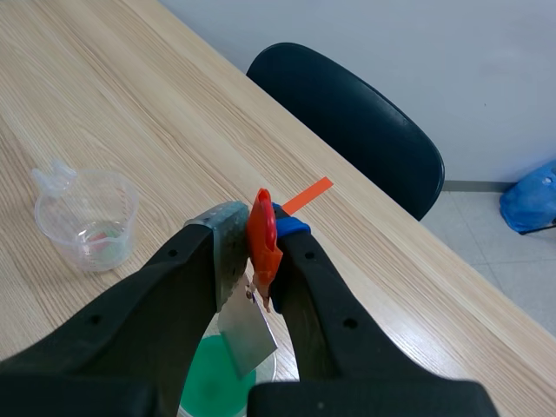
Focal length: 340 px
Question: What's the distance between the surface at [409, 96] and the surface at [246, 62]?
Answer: approximately 22.1 inches

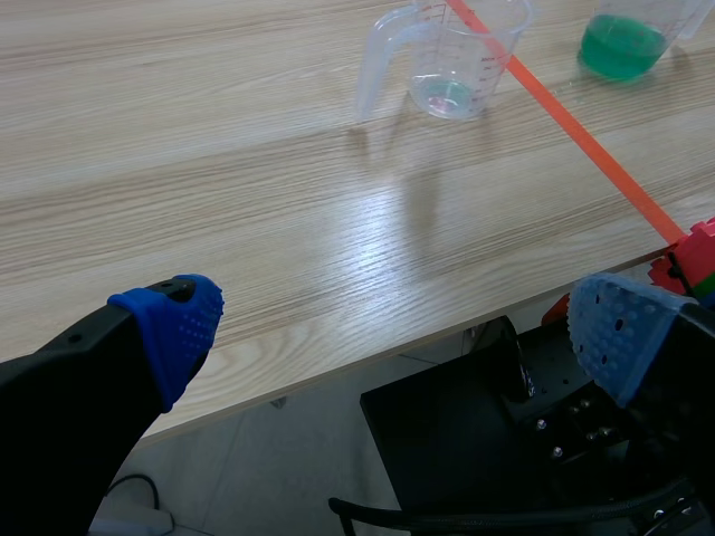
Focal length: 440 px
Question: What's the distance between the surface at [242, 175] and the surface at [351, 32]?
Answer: approximately 8.8 inches

